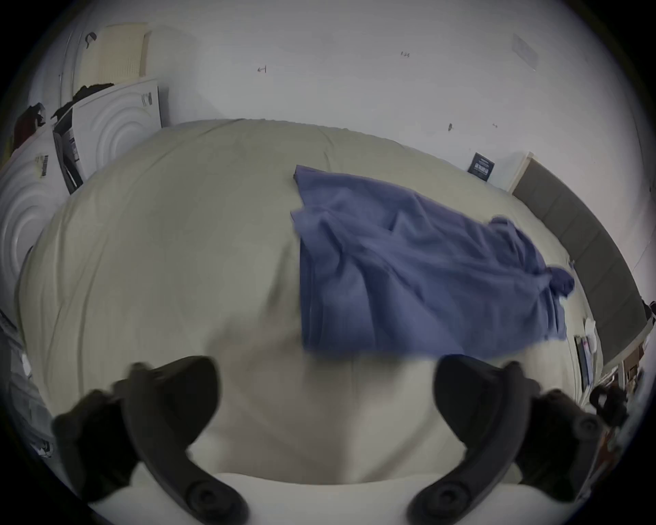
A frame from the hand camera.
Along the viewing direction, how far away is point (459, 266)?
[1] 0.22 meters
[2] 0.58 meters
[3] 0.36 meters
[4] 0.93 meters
[1] 0.22 meters
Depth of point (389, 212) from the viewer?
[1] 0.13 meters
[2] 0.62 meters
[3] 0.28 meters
[3] 0.28 meters
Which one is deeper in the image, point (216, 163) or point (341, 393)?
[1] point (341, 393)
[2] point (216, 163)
[2] point (216, 163)
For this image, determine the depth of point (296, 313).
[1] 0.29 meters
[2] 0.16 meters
[2] 0.16 meters
